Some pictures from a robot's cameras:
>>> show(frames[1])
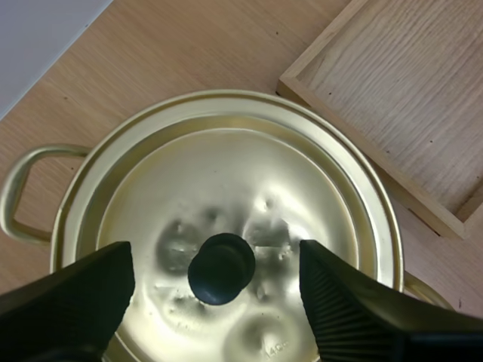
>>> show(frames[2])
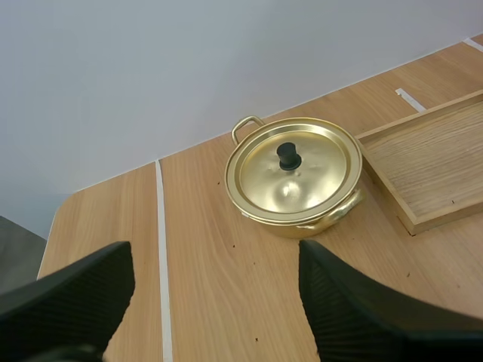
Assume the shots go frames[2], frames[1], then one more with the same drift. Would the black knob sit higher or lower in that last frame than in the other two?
lower
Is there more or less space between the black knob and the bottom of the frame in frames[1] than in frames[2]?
less
